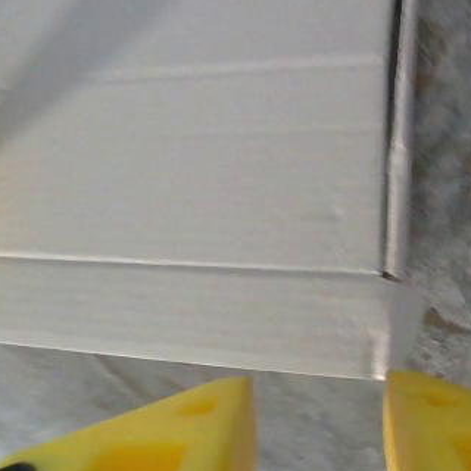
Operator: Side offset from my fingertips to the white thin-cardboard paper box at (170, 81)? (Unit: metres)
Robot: left: 0.047
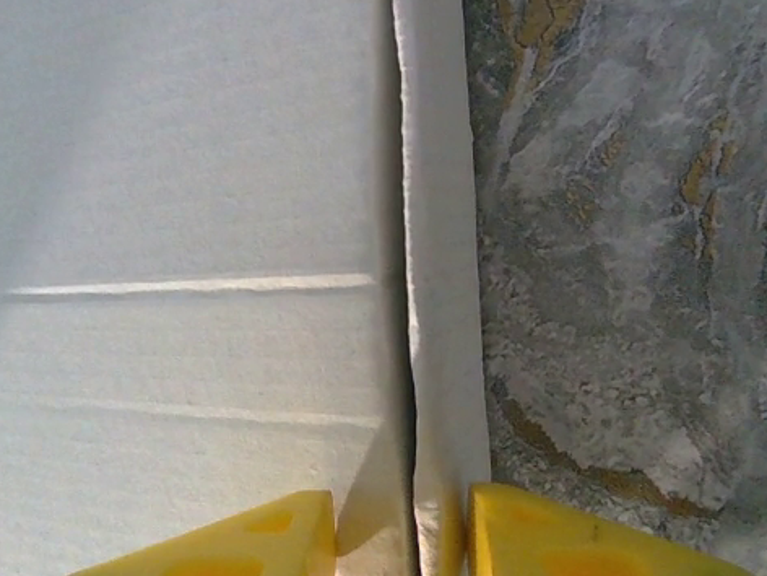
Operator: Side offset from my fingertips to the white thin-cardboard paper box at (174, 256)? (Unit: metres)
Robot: left: 0.051
